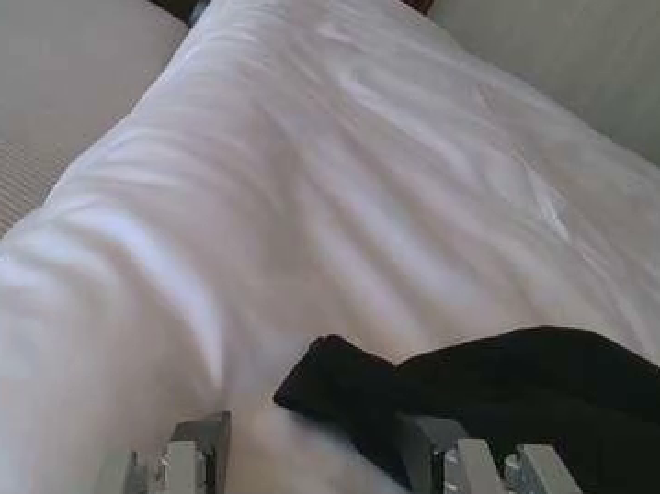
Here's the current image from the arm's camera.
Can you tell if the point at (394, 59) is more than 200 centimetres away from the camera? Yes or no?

no

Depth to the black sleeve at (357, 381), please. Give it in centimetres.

24.4 centimetres

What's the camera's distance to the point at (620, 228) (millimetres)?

685 millimetres

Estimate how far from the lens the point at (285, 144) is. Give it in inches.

17.2 inches

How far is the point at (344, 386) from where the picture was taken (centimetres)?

23.9 centimetres

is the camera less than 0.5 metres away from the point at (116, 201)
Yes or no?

yes

